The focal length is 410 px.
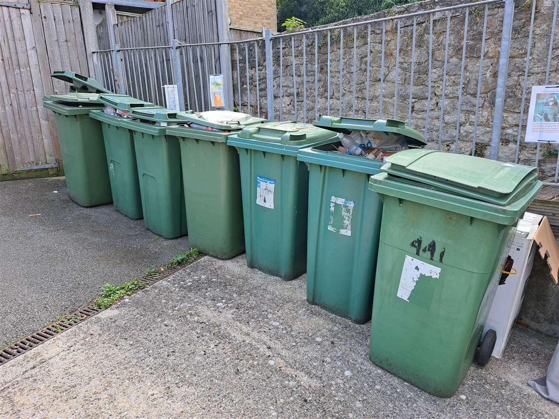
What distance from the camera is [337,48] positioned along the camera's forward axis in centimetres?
682

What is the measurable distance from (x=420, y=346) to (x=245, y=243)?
6.00ft

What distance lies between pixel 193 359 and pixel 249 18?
17045mm

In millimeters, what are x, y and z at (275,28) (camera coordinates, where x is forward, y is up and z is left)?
(17719, 7919, 161)

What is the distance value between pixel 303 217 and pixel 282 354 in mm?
1132

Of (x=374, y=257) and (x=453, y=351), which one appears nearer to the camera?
(x=453, y=351)

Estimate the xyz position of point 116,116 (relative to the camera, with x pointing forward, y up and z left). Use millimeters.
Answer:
(4652, 1067, 1870)

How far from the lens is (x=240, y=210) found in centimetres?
380

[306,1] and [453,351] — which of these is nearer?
[453,351]

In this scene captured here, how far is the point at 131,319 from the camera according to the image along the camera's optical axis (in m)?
2.99

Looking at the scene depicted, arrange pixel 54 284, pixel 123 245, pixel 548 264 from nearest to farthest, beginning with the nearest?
pixel 548 264
pixel 54 284
pixel 123 245

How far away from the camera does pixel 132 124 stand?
430 centimetres

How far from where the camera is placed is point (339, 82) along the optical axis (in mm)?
6844

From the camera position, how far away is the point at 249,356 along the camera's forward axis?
2609 millimetres

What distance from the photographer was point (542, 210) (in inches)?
111

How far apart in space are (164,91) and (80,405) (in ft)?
18.0

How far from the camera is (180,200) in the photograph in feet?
14.2

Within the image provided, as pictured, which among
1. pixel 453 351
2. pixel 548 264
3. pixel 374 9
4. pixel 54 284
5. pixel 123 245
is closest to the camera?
pixel 453 351

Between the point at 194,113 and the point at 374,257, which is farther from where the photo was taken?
the point at 194,113

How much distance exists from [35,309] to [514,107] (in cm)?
571

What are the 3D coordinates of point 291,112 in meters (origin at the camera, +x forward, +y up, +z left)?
(7.21, 1.72, -0.22)

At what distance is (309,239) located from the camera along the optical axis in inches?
120

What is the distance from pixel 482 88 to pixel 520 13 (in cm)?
95
